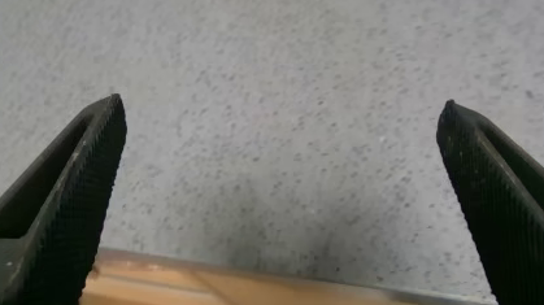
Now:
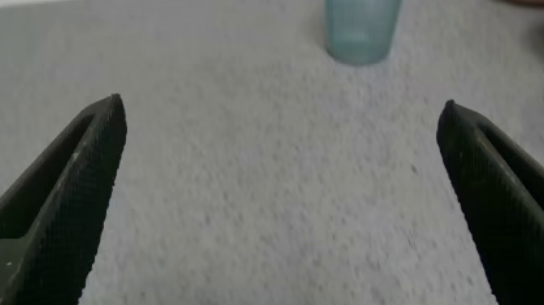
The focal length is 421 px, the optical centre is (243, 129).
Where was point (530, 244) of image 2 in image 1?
on the gripper
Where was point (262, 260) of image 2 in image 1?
[352, 170]
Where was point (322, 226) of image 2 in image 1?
[416, 144]
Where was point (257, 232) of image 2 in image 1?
[349, 143]
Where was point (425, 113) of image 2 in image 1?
out of view
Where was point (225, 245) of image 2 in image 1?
[316, 152]
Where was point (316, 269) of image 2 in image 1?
[404, 185]
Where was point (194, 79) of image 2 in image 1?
out of view
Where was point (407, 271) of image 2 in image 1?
hidden
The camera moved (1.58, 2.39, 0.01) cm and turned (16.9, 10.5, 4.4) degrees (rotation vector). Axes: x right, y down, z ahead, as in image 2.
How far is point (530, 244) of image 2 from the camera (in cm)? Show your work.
Match in image 1: it moves with the camera, so can't triangulate
Depth by eye ≈ 8.1 cm
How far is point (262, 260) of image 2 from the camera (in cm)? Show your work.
Match in image 1: (352, 170)
Lens distortion: small
Corrected for the turn = (352, 170) rotated by (-16.9, -10.5, -4.4) degrees = (285, 294)
Disparity in y = 294 − 260 = 34 px
Pixels from centre = 294 − 129 = 165 px
Depth = (focal length × move down − pixels from centre × move ahead) ÷ disparity = (421 × 2.39 − 165 × 0.01) ÷ 34 = (1006.19 − 1.65) ÷ 34 = 1004.54 ÷ 34 = 29.5 cm
